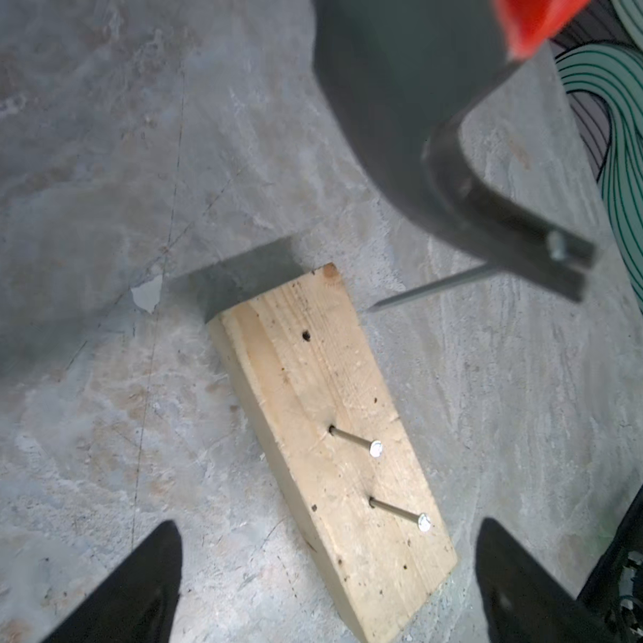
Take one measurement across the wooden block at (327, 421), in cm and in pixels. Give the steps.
Actual size ≈ 19.8 cm
Opposite edges: (269, 291), (414, 613)
Apparent size = sqrt((414 - 269)^2 + (613 - 291)^2) = 353 px
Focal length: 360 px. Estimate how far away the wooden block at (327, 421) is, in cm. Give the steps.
Depth = focal length * actual size / apparent size = 360 * 19.8 / 353 = 20.2 cm
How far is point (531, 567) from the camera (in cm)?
7.4
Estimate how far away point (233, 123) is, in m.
0.24
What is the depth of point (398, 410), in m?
0.28
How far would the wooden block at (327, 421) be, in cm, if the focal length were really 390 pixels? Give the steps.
Depth = focal length * actual size / apparent size = 390 * 19.8 / 353 = 21.9 cm
